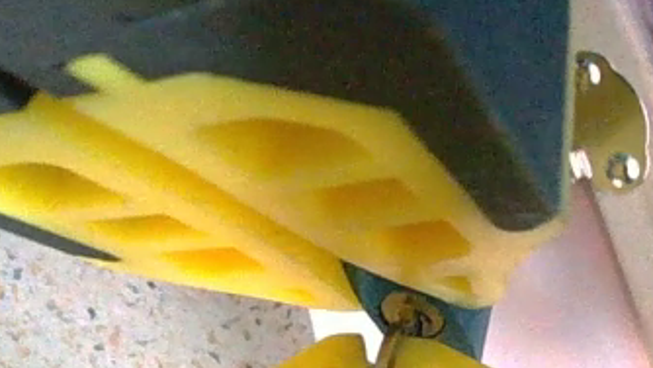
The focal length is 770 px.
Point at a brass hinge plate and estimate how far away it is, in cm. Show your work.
Location: (609, 126)
Edges: (609, 63), (609, 188)
Size in pixels = 188 - 63 = 125 px
True size ≈ 2.0 cm
Distance from the camera = focal length · true size / size in pixels = 770 · 2.0 / 125 = 12.3 cm
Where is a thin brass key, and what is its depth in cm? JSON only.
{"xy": [391, 351], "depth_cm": 8.7}
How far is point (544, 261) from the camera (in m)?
0.13
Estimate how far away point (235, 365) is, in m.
0.20
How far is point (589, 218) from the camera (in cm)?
12.3
